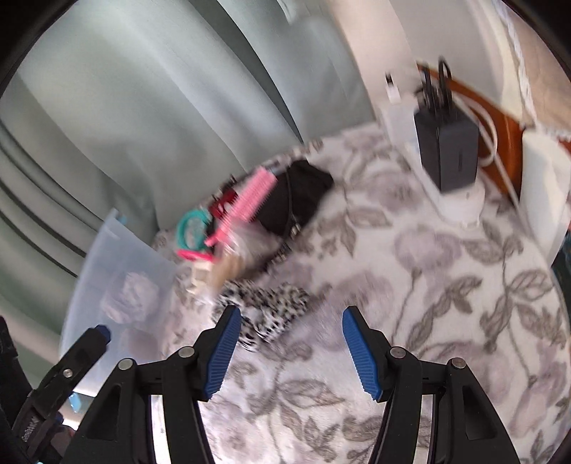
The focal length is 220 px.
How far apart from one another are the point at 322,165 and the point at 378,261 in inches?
6.81

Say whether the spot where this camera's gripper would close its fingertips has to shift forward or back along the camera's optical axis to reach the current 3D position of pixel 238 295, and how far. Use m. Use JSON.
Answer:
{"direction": "forward", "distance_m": 0.037}

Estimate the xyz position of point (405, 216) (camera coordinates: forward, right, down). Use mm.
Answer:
(186, 111, -33)

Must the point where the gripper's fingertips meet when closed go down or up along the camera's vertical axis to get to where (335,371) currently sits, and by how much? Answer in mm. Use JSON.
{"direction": "down", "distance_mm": 58}

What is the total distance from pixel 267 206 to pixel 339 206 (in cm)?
8.1

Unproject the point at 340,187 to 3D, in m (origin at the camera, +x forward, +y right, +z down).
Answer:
(0.251, 0.062, -0.075)

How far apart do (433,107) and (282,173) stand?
0.181m

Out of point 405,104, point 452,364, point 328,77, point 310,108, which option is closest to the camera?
point 452,364

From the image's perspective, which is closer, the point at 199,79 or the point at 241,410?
the point at 241,410

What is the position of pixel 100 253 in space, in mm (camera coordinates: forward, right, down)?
(221, -263, 3)

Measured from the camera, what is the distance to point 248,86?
0.223 metres

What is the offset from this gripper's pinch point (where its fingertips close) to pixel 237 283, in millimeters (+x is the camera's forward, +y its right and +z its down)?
(45, -43, -10)

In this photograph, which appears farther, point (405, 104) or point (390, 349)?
point (405, 104)

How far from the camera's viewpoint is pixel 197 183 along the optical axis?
1.249ft

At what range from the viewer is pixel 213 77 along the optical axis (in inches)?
7.89

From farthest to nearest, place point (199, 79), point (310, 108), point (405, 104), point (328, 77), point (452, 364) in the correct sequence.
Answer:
point (310, 108) → point (328, 77) → point (199, 79) → point (405, 104) → point (452, 364)

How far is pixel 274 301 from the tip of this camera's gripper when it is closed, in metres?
0.043

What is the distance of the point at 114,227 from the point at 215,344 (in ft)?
0.985

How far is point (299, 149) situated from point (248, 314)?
0.274 meters

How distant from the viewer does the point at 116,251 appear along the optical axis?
10.00 inches

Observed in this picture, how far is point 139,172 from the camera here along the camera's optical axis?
1.102ft

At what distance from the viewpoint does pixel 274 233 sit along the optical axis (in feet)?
0.825

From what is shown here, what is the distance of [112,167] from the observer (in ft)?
1.008

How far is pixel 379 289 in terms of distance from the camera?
0.168 m

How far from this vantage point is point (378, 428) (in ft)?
0.355

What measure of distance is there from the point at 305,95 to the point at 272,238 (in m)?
0.207

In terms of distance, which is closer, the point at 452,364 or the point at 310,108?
the point at 452,364
